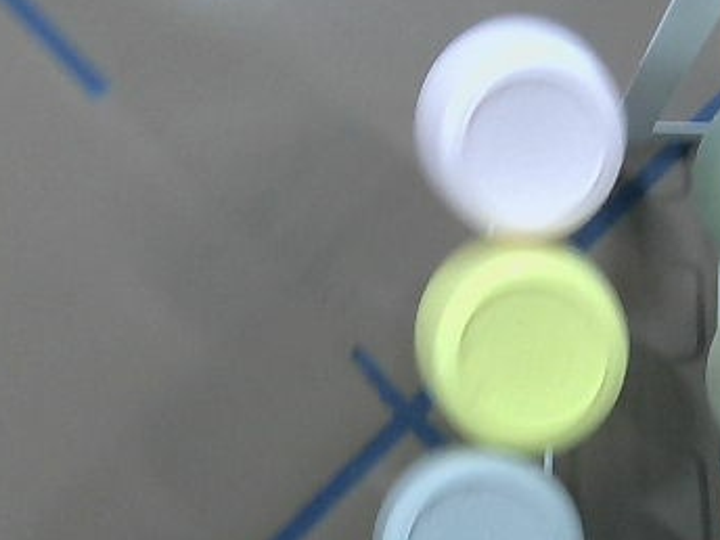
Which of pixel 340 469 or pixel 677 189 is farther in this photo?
pixel 677 189

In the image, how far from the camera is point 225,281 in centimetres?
45.1

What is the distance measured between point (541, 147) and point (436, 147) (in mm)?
33

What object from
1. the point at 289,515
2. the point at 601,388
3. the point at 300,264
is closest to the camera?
the point at 601,388

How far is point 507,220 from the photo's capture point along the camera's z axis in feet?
1.00

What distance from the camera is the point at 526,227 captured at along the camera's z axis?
305mm

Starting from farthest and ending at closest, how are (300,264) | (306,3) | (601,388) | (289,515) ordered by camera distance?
(306,3) > (300,264) > (289,515) > (601,388)

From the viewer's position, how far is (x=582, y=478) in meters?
0.42

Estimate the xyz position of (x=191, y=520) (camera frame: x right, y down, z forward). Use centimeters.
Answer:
(-7.3, 10.9, 42.3)

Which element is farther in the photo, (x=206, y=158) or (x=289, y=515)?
(x=206, y=158)

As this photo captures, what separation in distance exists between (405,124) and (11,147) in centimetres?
18.2

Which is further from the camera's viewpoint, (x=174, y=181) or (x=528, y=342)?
(x=174, y=181)

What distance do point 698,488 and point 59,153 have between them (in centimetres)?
32.9

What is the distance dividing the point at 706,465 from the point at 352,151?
21.7 cm

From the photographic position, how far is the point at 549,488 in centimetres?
28.6

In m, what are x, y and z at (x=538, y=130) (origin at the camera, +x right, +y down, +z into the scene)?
(0.055, -0.043, 0.300)

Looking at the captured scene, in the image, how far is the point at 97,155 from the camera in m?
0.47

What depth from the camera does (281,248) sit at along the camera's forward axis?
454 mm

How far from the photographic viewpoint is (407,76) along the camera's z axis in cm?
47.3

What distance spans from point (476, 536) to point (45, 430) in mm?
231

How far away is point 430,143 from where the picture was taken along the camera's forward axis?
1.034 ft

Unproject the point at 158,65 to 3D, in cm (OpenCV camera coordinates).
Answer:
(-9.4, -9.6, 47.9)

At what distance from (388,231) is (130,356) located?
0.422 ft
